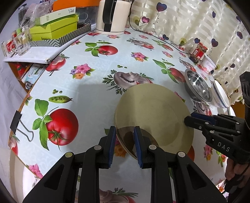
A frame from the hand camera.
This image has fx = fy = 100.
- the steel bowl at pixel (198, 88) distance to camera: 0.259 metres
- distance camera to the round tan plate at pixel (156, 112): 0.162 metres
- the steel bowl at pixel (198, 88) to the point at (97, 50) straight line: 0.359 metres
- measured distance the round tan plate at pixel (156, 112) to the point at (45, 129): 0.204 metres
- front-most of the point at (97, 50), the point at (123, 181): the point at (123, 181)
- the point at (94, 101) observed depth: 0.172 metres
- the point at (57, 131) camera range: 0.130 metres
- the point at (82, 148) distance from viewpoint: 0.128 metres
